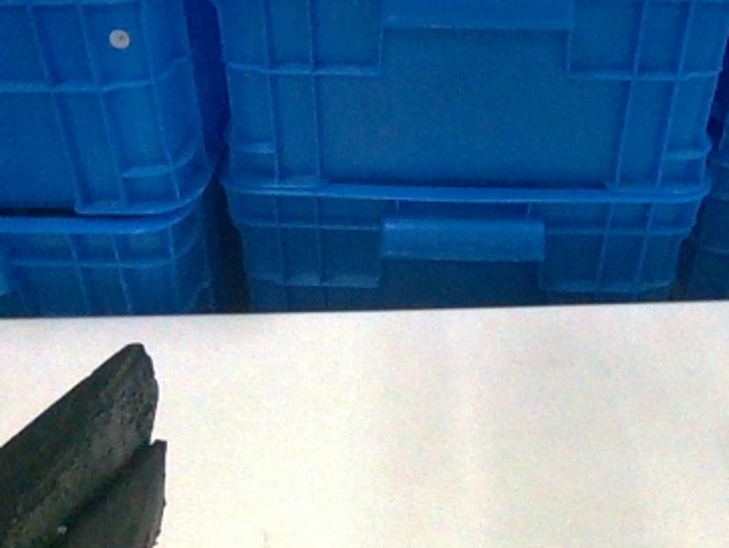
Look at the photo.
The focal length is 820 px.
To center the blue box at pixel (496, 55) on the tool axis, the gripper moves 1.4 inches to the right and 4.3 inches down.
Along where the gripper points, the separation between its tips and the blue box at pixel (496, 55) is 14.0 inches.
